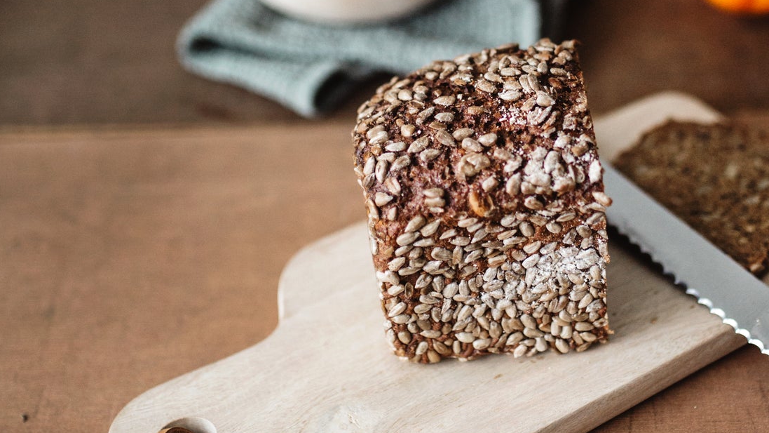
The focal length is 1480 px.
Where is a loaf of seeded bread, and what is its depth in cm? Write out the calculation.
Pixel: (487, 205)
Edges: (478, 53), (496, 351)
Size in pixels = √((496 - 478)² + (351 - 53)²) = 299 px
Real size ≈ 13.6 cm
Distance from the camera = focal length · real size / size in pixels = 1480 · 13.6 / 299 = 67.3 cm
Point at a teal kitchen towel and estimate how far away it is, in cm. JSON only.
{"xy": [390, 46], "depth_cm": 88.8}
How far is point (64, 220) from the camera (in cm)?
81.2
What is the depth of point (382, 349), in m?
0.710
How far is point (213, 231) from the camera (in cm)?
80.1
